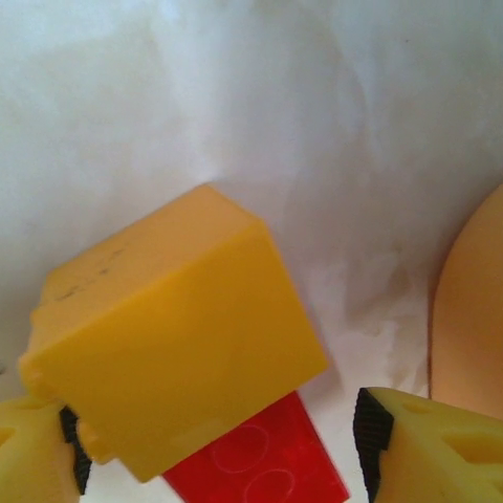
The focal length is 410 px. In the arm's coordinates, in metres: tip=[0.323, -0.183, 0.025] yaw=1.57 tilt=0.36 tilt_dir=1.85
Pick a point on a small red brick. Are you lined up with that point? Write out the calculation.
Small red brick: pixel (262, 465)
Where the gripper would land: (227, 405)
Error right in the picture ≈ 0.005 m
Error up in the picture ≈ -0.010 m
Picture right, in the arm's axes = (cos(yaw), sin(yaw)) = (cos(1.57), sin(1.57)) = (0.001, 1.000)
Picture up, in the arm's axes = (-sin(yaw), cos(yaw)) = (-1.000, 0.001)
Move = error right × picture right + error up × picture up = 0.005 × (0.001, 1.000) + (-0.010) × (-1.000, 0.001) = (0.010, 0.005) m
New position = tip + move = (0.323, -0.183) + (0.010, 0.005) = (0.333, -0.178) m
Distance to move = √(0.010² + 0.005²) = 0.011 m
Lined up (within 0.02 m)? 0.011 < 0.02, so yes
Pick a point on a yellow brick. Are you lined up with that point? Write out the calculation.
Yellow brick: pixel (173, 335)
Where the gripper would land: (227, 405)
Error right in the picture ≈ -0.015 m
Error up in the picture ≈ 0.032 m
Picture right, in the arm's axes = (cos(yaw), sin(yaw)) = (cos(1.57), sin(1.57)) = (0.001, 1.000)
Picture up, in the arm's axes = (-sin(yaw), cos(yaw)) = (-1.000, 0.001)
Move = error right × picture right + error up × picture up = -0.015 × (0.001, 1.000) + 0.032 × (-1.000, 0.001) = (-0.032, -0.015) m
New position = tip + move = (0.323, -0.183) + (-0.032, -0.015) = (0.291, -0.198) m
Distance to move = √((-0.032)² + (-0.015)²) = 0.035 m
Lined up (within 0.02 m)? 0.035 ≥ 0.02, so no
